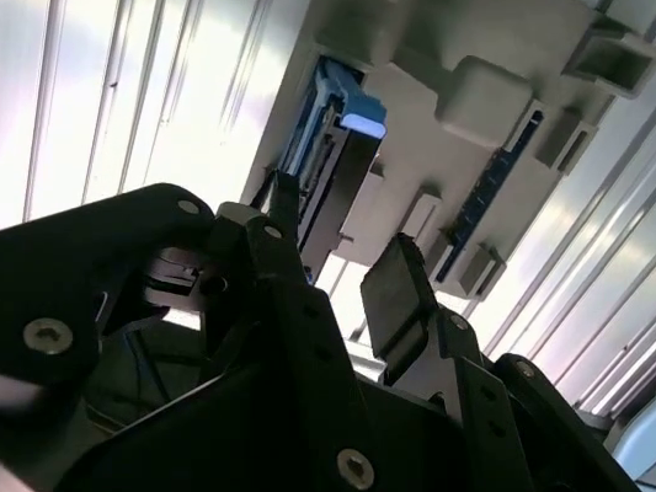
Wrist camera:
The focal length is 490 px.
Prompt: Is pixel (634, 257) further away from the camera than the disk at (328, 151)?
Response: Yes.

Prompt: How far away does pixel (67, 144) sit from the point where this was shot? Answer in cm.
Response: 33.9 centimeters.

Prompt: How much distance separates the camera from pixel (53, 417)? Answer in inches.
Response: 2.4 inches.

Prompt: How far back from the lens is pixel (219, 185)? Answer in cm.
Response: 35.9 centimeters.

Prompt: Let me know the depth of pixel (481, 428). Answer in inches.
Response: 3.2 inches.

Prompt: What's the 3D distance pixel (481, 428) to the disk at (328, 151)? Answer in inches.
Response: 5.2 inches.

